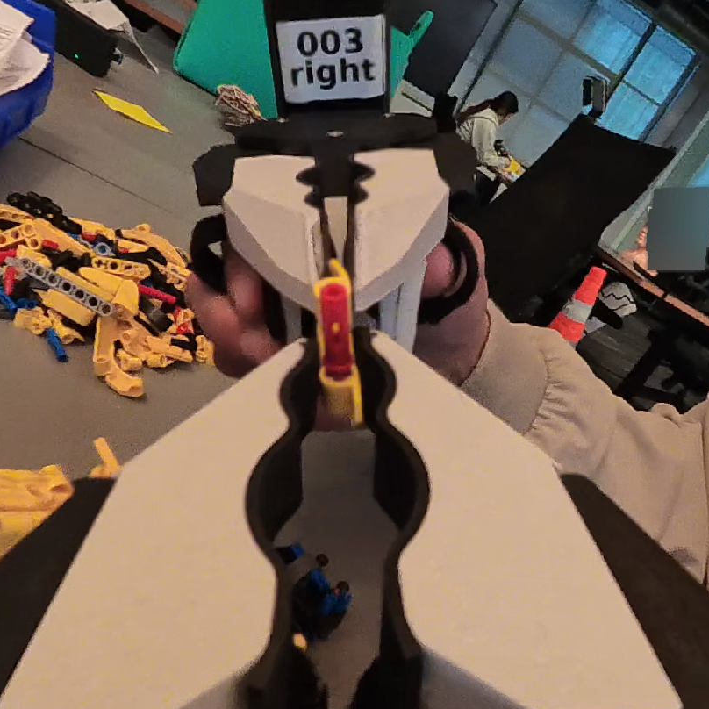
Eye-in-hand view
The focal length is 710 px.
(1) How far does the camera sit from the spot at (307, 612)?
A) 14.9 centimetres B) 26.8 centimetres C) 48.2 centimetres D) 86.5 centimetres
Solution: B
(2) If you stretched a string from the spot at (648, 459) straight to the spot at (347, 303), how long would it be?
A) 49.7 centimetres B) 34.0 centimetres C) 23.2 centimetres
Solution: B
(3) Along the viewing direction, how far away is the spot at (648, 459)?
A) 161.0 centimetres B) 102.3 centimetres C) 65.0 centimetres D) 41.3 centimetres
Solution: D
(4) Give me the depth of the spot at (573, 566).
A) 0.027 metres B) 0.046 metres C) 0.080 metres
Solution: C
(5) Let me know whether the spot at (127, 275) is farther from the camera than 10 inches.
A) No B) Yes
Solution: B
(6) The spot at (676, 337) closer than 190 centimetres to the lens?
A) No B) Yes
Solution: A
